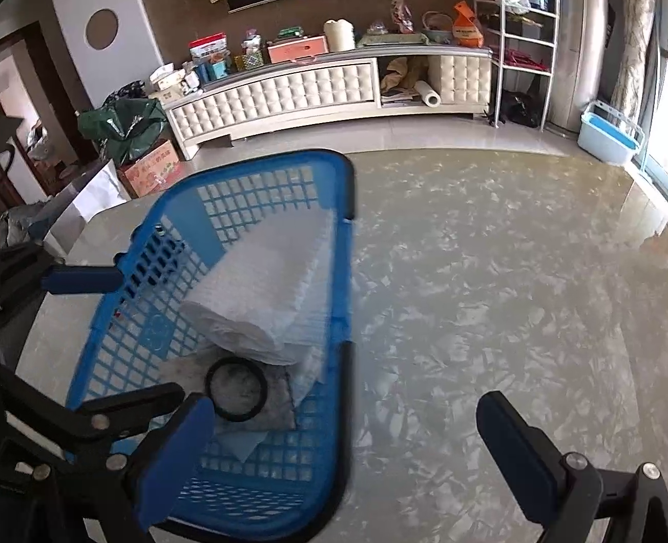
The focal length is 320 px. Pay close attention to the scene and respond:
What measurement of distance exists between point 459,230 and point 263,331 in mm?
254

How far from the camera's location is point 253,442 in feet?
0.680

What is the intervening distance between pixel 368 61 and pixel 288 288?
1445mm

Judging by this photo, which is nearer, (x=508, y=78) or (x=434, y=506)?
(x=434, y=506)

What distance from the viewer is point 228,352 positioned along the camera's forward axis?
0.692 feet

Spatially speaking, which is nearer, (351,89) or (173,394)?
(173,394)

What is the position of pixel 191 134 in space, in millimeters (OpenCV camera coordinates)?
(-795, -786, 1516)

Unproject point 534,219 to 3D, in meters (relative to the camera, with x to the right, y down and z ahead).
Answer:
(0.250, -0.072, 0.334)

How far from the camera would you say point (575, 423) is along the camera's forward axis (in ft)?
0.593

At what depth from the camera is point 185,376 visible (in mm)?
199

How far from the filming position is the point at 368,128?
4.745 ft

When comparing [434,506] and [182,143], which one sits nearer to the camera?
[434,506]

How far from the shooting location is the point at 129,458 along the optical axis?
0.192 feet

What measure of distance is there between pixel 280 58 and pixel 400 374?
4.899 ft

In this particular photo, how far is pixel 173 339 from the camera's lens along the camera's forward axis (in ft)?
0.777

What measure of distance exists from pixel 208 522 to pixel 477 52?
170.8 centimetres

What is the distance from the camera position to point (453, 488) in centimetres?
17.6

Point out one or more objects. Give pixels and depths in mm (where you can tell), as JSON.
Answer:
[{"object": "light blue tub", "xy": [611, 131]}, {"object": "long white tufted cabinet", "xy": [292, 92], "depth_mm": 1368}, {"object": "pale blue sheet", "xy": [241, 441], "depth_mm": 204}]
